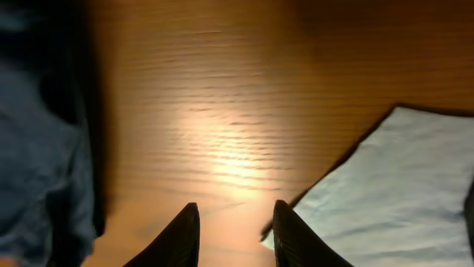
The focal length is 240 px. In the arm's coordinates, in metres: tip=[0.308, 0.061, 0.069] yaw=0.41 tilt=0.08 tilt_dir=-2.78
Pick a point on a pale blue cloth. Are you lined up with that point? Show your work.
Pale blue cloth: pixel (401, 185)
Going straight down, the gripper lands at: (245, 132)
Gap right in the image ~ 0.115 m
Gap up in the image ~ -0.037 m
Image right, in the arm's axes = (cos(yaw), sin(yaw)) = (cos(0.41), sin(0.41)) = (0.917, 0.399)
Image up, in the arm's axes = (-sin(yaw), cos(yaw)) = (-0.399, 0.917)
Move = gap right * image right + gap up * image up = 0.115 * (0.917, 0.399) + (-0.037) * (-0.399, 0.917) = (0.120, 0.012) m
New position = tip + move = (0.308, 0.061) + (0.120, 0.012) = (0.428, 0.073) m
Distance to move = sqrt(0.120**2 + 0.012**2) = 0.121 m
Lined up (within 0.02 m)? 0.121 >= 0.02, so no
